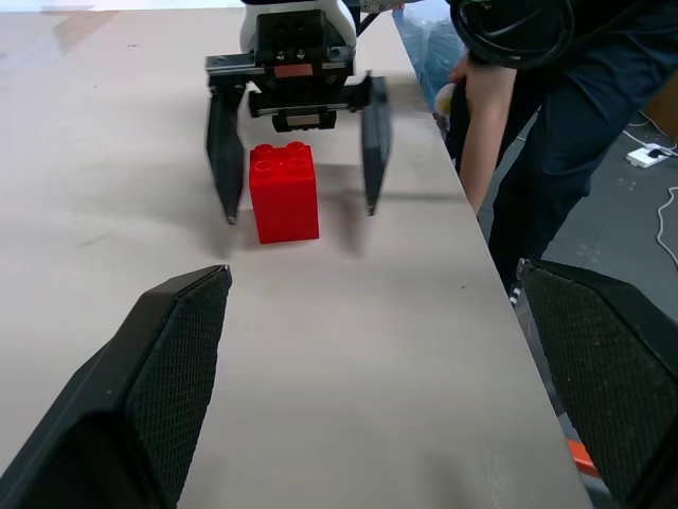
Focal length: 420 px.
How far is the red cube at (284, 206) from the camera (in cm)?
21.2
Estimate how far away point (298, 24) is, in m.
0.199
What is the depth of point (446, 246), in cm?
22.0
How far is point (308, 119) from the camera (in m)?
0.238
